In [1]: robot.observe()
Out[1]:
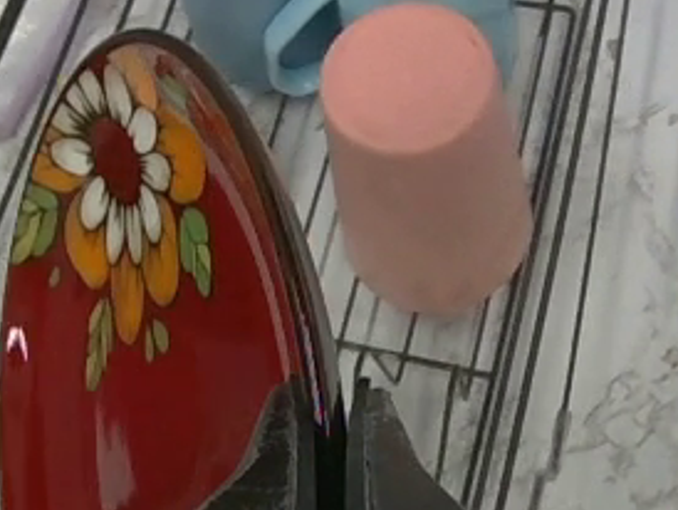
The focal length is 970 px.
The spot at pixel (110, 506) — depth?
About 21.4 centimetres
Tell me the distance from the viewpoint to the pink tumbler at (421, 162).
About 32.2 centimetres
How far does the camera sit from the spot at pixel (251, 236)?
About 15.7 centimetres
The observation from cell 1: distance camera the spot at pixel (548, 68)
About 49.5 centimetres
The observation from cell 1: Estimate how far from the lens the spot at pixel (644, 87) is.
About 48.3 centimetres
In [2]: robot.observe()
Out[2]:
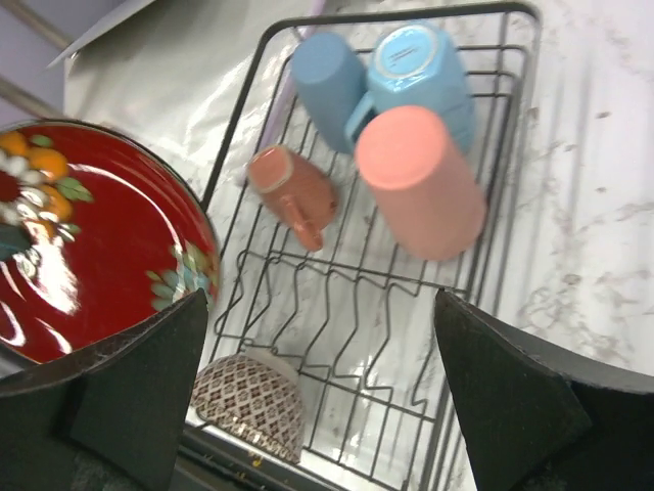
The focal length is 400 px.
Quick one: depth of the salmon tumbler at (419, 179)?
About 24.4 centimetres
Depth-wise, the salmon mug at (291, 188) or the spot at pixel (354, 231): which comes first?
The salmon mug at (291, 188)
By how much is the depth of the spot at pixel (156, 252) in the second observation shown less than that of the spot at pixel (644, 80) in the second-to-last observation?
25.8 centimetres
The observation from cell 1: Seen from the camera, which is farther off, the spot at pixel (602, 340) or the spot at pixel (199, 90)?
The spot at pixel (602, 340)
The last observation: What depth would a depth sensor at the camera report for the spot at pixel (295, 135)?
About 48.8 centimetres
